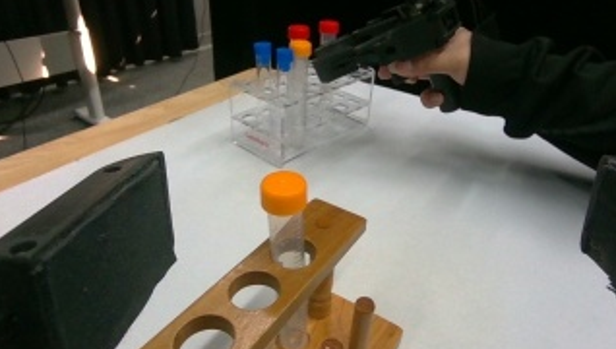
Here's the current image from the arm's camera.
the point at (x=384, y=328) distance from lens	25.9 cm
range to the point at (x=556, y=107)	36.5 cm
distance camera to the point at (x=250, y=117)	46.9 cm
the point at (x=99, y=4) camera depth	212.4 cm
farther one between the point at (x=339, y=14) and the point at (x=355, y=218)	the point at (x=339, y=14)
the point at (x=250, y=117) / the point at (x=318, y=225) distance	26.6 cm
the point at (x=318, y=225) depth (from camera)	22.9 cm
